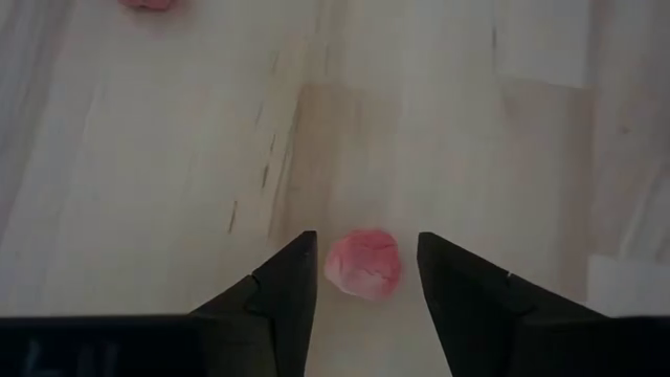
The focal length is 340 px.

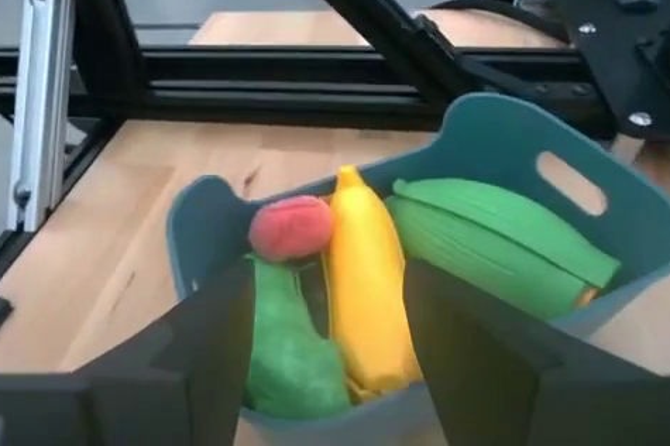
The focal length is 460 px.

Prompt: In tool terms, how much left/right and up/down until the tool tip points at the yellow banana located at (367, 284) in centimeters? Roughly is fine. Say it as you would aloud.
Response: Right by one centimetre, down by three centimetres.

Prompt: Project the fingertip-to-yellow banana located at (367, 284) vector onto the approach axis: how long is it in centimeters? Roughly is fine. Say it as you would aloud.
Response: Four centimetres.

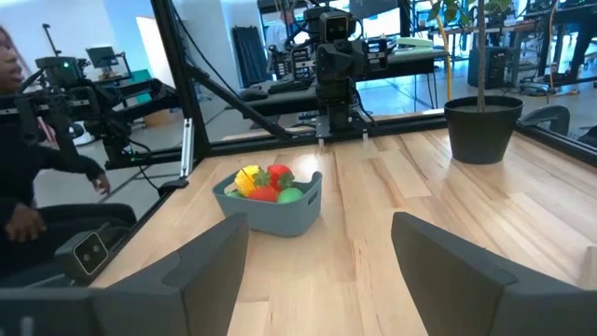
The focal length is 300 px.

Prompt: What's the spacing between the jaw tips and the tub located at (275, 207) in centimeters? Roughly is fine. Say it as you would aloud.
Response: Twenty-eight centimetres.

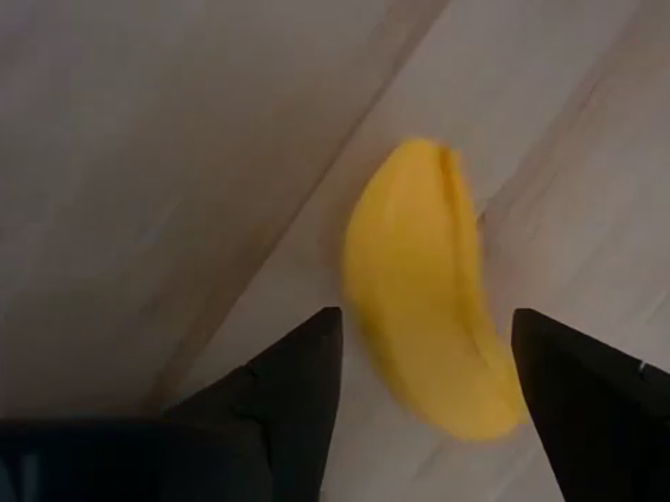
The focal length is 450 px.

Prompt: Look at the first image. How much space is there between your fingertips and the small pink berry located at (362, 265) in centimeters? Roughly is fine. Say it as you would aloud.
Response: Two centimetres.

